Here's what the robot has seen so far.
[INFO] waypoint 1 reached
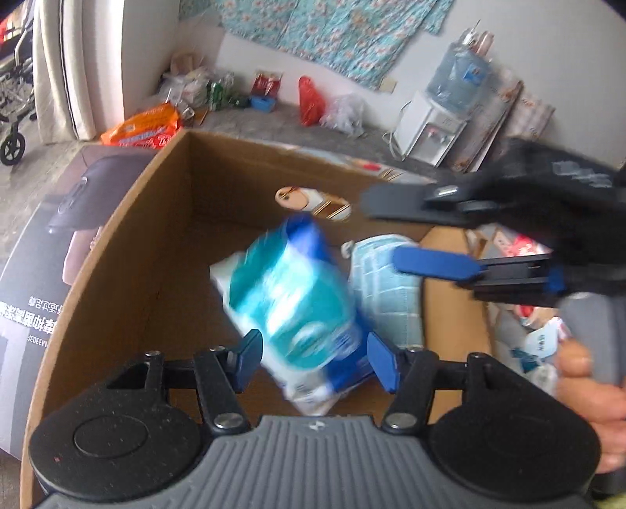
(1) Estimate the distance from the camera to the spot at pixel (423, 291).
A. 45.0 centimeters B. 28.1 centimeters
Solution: B
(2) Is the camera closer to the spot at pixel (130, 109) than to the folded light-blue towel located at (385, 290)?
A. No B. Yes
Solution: A
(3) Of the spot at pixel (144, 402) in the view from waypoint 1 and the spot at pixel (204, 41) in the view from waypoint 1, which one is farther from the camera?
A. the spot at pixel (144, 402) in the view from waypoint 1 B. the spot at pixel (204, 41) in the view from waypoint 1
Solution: B
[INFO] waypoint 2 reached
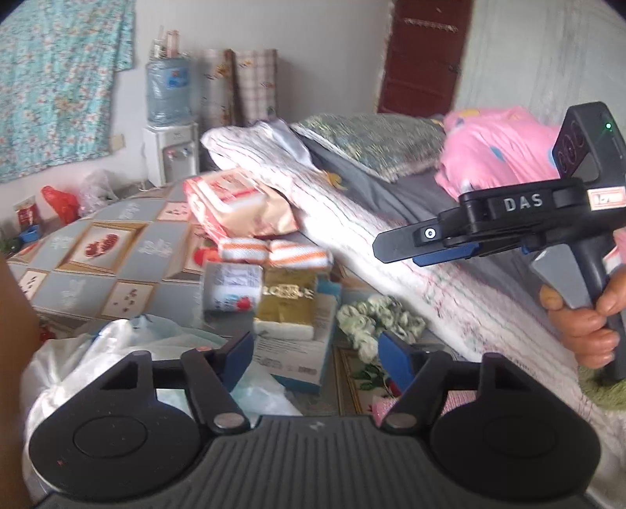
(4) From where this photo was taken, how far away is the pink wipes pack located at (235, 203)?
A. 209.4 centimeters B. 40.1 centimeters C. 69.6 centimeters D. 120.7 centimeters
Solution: B
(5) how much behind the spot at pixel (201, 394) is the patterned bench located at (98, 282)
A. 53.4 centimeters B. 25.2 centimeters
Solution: B
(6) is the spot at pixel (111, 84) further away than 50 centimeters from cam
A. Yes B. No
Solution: A
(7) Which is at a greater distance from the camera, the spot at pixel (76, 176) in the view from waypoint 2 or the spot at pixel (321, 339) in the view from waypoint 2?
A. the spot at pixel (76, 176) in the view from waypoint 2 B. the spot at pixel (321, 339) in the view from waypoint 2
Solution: A
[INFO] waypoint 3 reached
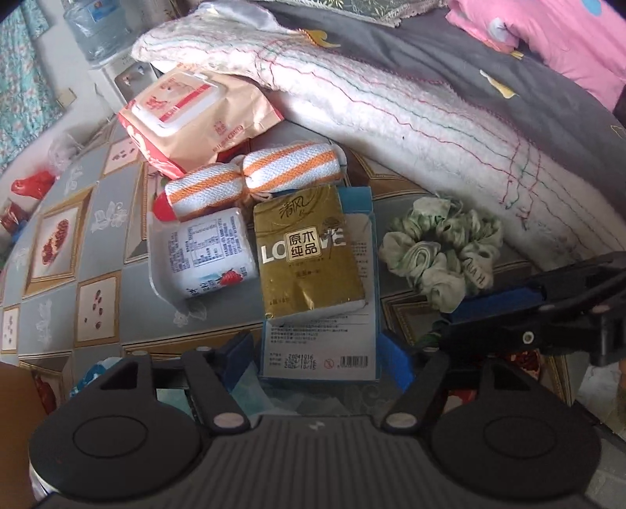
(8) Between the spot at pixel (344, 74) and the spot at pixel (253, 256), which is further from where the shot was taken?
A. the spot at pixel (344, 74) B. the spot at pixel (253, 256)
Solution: A
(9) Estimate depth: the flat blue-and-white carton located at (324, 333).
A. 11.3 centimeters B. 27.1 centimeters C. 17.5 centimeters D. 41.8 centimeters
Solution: C
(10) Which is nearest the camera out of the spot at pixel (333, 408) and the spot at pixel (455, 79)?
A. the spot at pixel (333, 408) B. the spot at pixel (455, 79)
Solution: A
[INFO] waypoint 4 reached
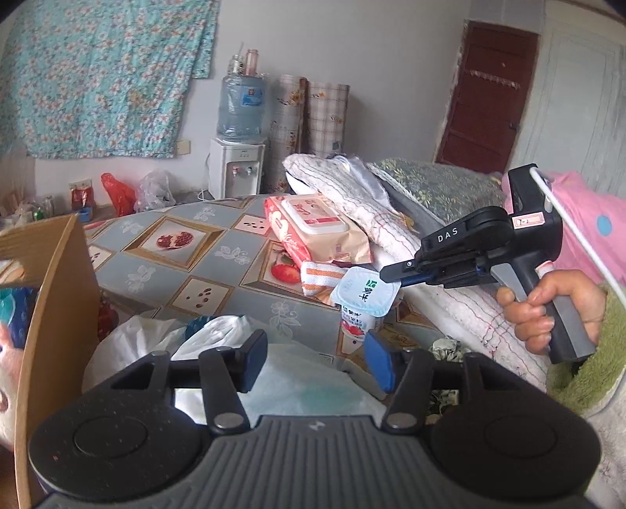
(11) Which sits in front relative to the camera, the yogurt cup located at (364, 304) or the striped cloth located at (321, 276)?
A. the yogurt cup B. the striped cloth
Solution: A
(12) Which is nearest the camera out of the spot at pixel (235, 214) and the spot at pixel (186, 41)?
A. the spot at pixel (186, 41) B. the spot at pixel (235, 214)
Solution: B
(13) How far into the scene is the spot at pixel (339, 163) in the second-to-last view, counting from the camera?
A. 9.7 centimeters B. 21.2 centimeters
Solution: B
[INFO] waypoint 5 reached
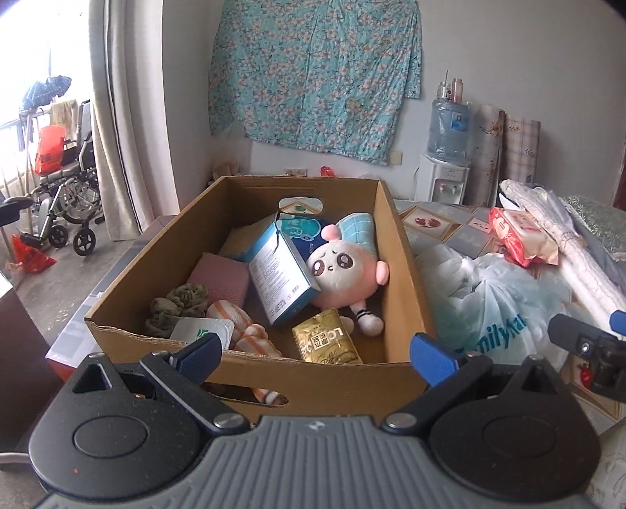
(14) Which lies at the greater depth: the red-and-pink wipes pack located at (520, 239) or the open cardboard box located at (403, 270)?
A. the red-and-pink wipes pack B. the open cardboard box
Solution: A
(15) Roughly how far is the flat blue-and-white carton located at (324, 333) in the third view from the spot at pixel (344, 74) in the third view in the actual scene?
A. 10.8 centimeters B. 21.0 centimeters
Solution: B
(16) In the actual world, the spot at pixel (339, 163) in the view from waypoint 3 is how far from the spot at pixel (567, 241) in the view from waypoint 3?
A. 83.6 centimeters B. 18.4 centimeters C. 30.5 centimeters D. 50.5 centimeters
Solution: B
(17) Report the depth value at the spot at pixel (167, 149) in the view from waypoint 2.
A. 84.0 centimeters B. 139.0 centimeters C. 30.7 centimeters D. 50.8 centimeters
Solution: B
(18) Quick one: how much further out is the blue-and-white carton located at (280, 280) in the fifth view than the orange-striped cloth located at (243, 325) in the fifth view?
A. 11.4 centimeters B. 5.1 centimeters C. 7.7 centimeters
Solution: B
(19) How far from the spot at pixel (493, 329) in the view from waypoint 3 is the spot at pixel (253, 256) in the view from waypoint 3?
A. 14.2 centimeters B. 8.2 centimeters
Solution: A
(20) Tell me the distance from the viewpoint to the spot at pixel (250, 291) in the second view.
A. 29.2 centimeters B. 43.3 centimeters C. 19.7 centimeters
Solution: A
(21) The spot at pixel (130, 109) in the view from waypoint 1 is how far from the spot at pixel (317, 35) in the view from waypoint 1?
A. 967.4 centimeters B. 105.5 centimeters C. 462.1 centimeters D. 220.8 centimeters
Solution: B
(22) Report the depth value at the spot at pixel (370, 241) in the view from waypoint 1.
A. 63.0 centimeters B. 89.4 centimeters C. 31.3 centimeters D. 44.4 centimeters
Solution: C
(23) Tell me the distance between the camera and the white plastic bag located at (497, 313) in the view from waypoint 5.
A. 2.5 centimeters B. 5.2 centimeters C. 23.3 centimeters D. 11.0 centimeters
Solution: C
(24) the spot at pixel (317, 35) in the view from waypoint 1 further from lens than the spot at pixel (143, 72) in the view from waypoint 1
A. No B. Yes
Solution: B
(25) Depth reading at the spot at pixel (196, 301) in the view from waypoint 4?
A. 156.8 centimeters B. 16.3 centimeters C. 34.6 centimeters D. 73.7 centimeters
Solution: C
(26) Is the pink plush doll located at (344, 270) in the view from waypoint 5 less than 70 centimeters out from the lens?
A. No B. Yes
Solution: B
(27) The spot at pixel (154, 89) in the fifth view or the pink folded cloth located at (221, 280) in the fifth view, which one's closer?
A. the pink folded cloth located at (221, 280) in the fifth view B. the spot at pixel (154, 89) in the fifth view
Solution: A
